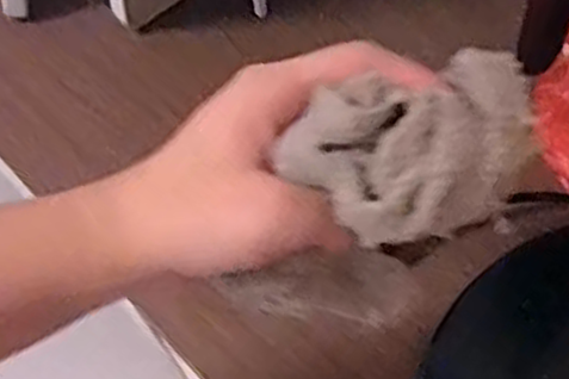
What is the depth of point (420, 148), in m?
0.287
